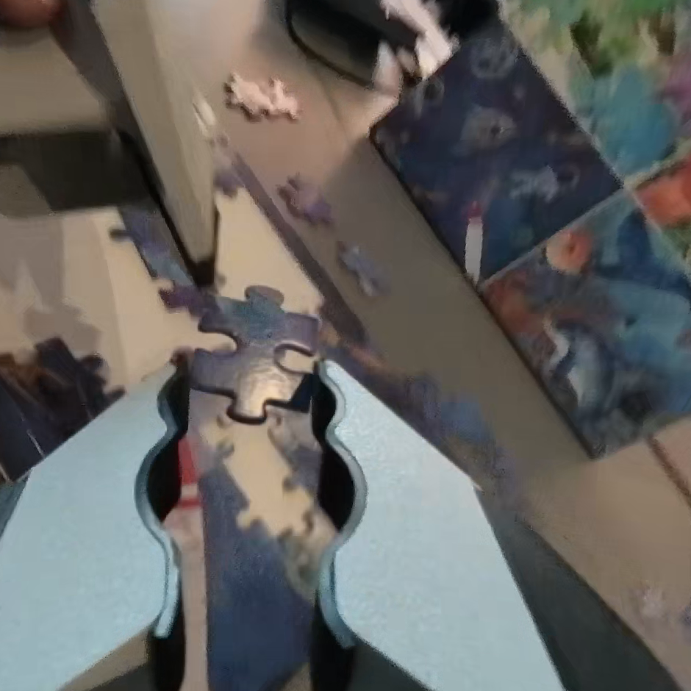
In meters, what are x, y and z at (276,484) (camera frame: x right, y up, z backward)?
(-0.032, -0.060, -0.240)

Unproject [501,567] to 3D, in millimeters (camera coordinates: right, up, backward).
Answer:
(20, -31, -80)

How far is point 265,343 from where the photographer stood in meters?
0.155

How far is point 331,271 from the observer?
355 mm

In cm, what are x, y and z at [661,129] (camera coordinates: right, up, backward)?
(19.0, 12.9, -43.4)

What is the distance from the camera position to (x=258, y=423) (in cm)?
14.9

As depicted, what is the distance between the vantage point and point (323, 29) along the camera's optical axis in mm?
536

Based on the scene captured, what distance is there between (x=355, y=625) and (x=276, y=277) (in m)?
0.259

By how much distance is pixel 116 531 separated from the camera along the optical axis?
0.253ft

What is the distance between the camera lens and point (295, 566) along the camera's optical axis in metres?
0.224

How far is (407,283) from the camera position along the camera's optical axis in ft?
1.339

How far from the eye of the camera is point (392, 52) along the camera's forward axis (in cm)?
62.1

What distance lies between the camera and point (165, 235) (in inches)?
10.79
